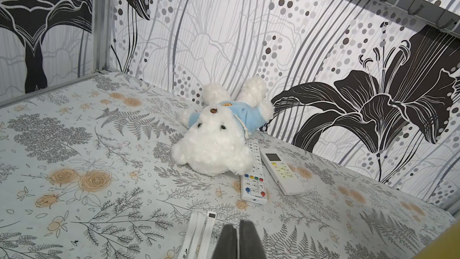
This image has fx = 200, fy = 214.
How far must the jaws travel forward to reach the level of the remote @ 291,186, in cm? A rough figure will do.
25 cm.
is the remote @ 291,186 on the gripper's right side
Yes.
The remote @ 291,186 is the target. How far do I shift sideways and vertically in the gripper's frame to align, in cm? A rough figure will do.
Right 12 cm, then down 22 cm.
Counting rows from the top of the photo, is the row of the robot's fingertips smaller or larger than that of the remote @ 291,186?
Larger.
